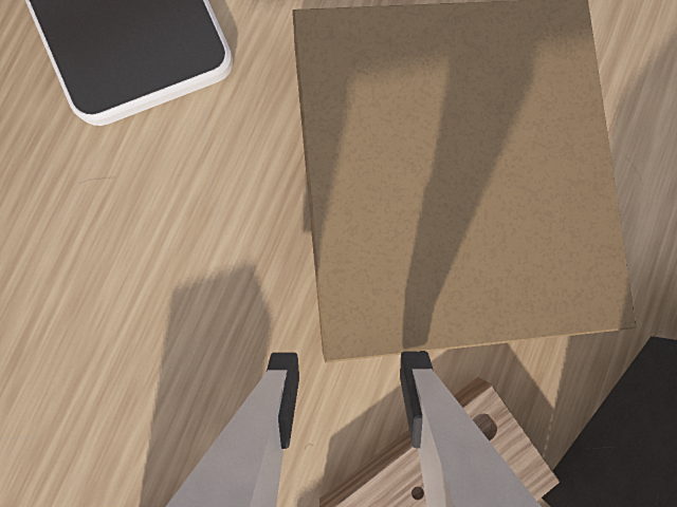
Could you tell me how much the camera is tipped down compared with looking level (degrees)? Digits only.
84
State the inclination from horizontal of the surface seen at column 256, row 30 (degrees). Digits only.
0
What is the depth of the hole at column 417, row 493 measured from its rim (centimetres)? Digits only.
0.3
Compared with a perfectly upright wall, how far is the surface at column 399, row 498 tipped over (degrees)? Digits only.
90
